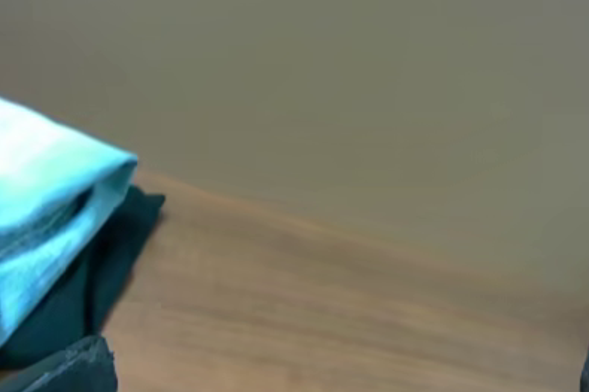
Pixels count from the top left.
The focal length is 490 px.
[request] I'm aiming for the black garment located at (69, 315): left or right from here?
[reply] left
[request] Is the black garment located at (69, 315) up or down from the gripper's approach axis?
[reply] down
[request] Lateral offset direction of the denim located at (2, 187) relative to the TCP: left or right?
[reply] left
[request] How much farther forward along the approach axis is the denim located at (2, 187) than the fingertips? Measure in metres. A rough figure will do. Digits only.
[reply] 0.24
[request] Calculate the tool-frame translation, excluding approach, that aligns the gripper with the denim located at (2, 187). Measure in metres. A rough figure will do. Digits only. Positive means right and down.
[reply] -0.25, 0.08
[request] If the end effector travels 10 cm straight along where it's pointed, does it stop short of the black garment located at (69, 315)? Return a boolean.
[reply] true
